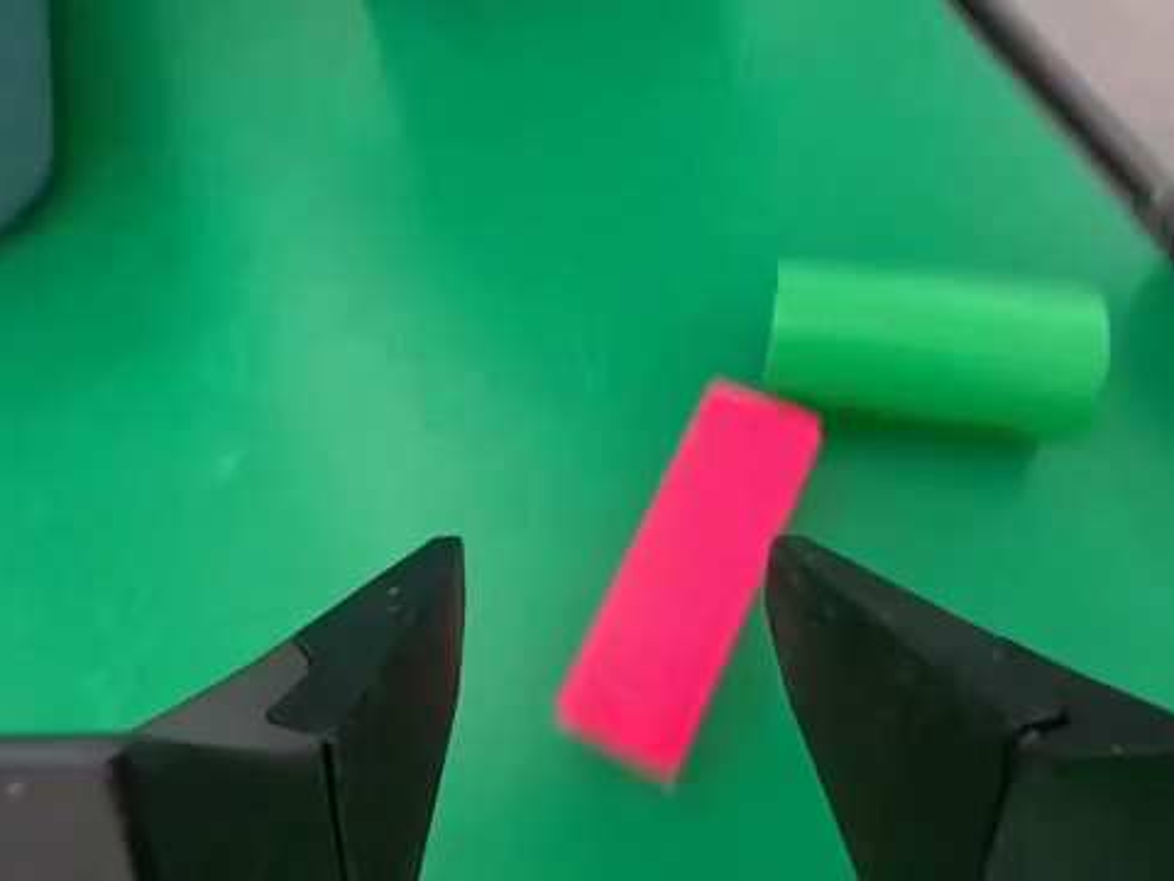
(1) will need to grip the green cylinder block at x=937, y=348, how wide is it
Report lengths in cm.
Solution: 2.8 cm.
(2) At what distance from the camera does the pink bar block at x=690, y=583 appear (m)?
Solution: 0.148 m.
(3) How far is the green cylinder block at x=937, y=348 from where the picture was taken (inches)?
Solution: 5.7 in.
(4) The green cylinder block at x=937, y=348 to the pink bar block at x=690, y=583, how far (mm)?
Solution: 63 mm.
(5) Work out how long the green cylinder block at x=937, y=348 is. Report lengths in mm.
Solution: 60 mm.
